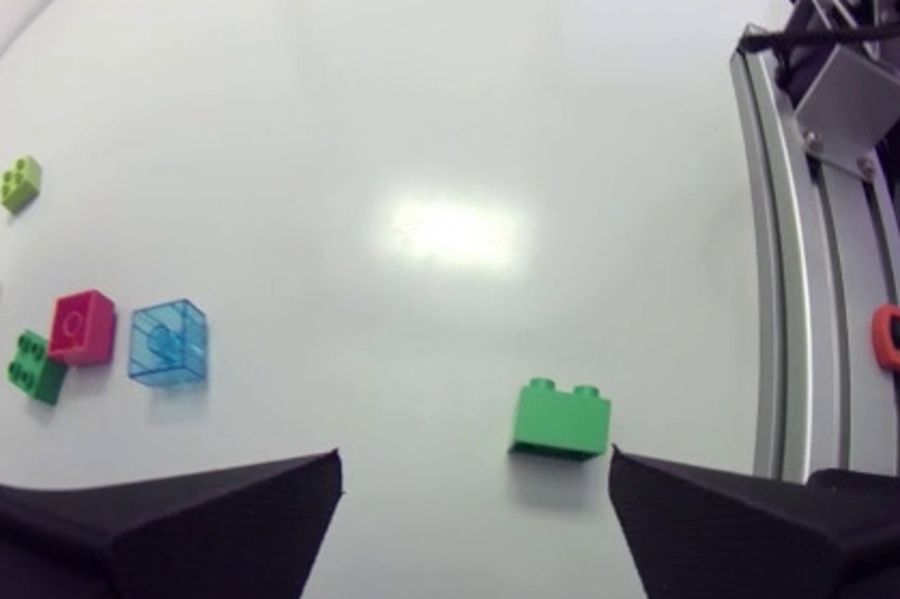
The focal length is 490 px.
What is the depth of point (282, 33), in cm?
27.6
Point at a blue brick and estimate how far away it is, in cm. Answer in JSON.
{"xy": [166, 323], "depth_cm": 18.2}
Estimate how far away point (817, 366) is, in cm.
15.6
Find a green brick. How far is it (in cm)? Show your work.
Location: (563, 417)
Edges: (516, 413), (607, 426)
Span in pixels = √((607 − 516)² + (426 − 413)²) = 92 px
Real span ≈ 3.1 cm
Depth = focal length × real span / span in pixels = 490 × 3.1 / 92 = 16.5 cm
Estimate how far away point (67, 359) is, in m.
0.183
